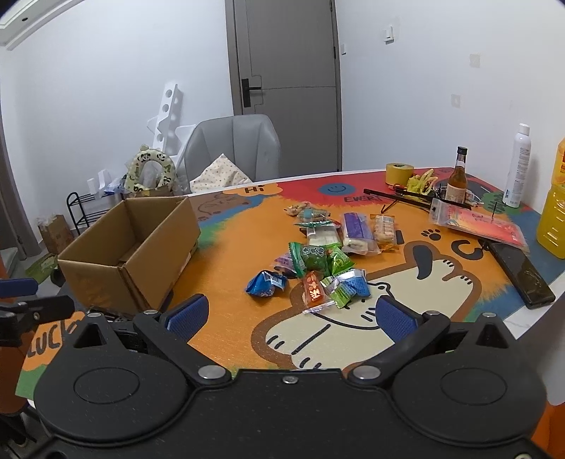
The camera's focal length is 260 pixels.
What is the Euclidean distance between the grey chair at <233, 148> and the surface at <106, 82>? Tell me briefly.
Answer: About 151.0 cm, straight-line.
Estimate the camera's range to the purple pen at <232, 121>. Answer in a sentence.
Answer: I can't find the purple pen in this picture.
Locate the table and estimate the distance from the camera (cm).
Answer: <226, 261>, 43.8 cm
